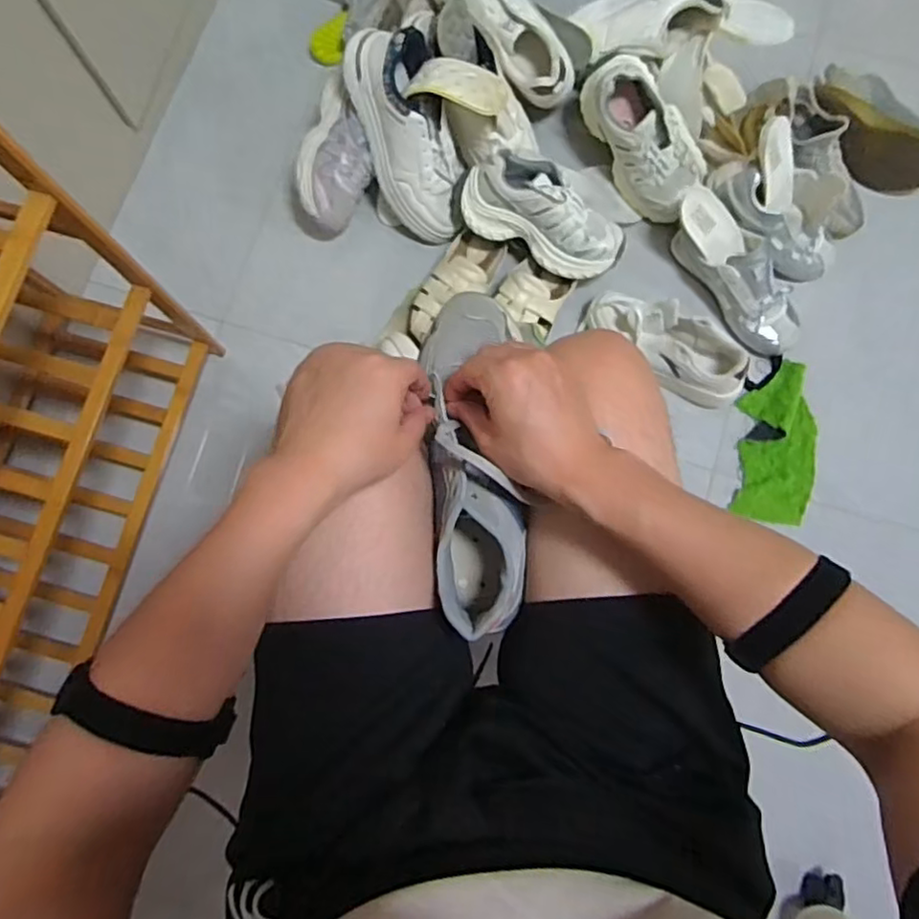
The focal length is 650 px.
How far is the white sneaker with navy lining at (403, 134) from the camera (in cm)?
95.5
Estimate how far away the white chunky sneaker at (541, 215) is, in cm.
95.8
